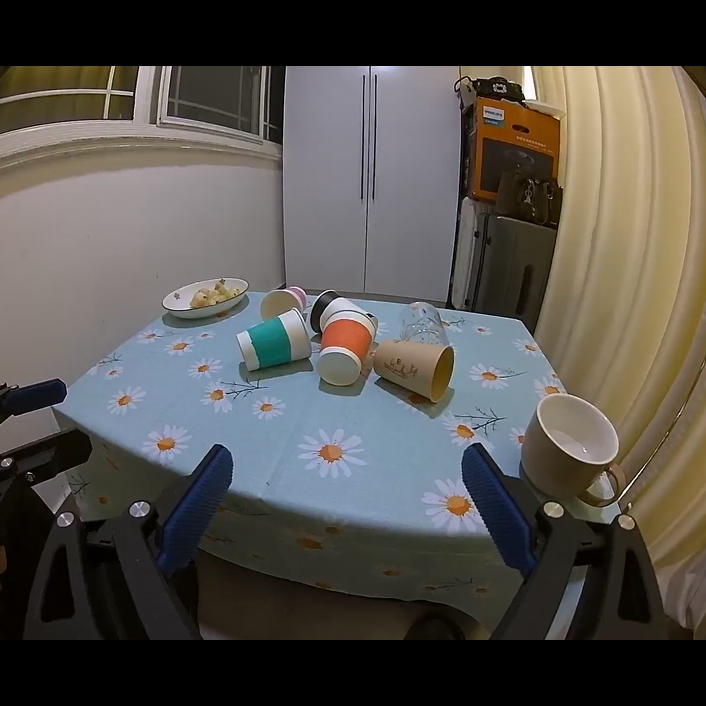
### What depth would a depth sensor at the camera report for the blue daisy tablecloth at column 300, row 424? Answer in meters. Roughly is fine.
Somewhere near 0.32 meters.

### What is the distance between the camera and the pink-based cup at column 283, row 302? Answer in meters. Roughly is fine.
Somewhere near 0.49 meters.

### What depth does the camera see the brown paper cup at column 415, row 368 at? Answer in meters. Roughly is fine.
0.34 meters, roughly.

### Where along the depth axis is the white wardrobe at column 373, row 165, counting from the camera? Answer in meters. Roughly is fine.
About 1.41 meters.

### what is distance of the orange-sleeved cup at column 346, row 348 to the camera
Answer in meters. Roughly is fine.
Roughly 0.36 meters from the viewpoint.

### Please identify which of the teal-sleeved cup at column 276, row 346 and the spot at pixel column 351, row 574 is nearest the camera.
Should be the spot at pixel column 351, row 574.

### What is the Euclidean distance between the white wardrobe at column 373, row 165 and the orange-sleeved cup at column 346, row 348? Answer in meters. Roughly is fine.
Close to 1.47 meters.

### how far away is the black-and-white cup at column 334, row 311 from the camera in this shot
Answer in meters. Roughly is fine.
0.45 meters or so.

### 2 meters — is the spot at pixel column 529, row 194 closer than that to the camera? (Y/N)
Y

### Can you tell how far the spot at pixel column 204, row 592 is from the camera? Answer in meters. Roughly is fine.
Approximately 0.42 meters.

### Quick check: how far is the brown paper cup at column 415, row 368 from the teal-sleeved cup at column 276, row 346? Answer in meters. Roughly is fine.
roughly 0.18 meters

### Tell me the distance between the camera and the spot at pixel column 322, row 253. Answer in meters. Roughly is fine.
The depth is 1.72 meters.

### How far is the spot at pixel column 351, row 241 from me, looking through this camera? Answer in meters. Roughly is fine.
Close to 1.65 meters.

